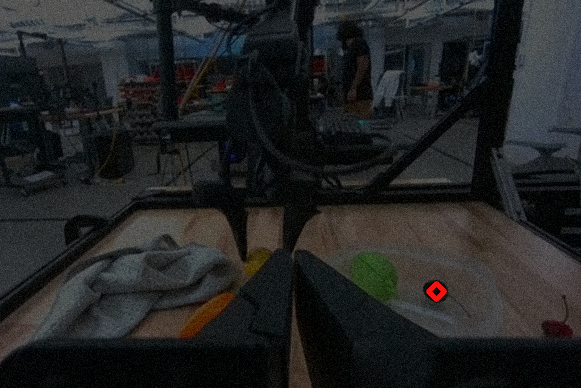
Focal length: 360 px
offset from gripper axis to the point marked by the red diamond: 18.5 cm to the right, 17.2 cm down
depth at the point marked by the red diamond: 39.3 cm
